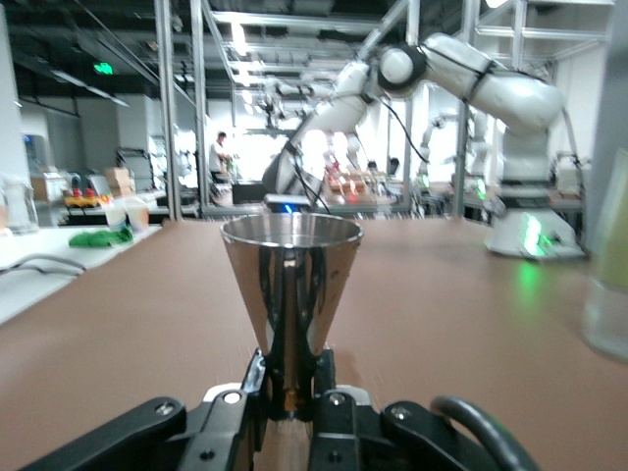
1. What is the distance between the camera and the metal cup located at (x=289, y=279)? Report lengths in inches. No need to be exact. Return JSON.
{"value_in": 4}
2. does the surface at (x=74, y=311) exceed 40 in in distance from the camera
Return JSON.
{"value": false}
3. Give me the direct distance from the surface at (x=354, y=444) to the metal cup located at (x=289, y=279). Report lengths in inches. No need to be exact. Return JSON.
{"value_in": 2}
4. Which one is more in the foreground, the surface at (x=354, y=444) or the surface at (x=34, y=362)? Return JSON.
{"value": "surface at (x=354, y=444)"}
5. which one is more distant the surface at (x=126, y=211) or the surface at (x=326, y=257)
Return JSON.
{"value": "surface at (x=126, y=211)"}
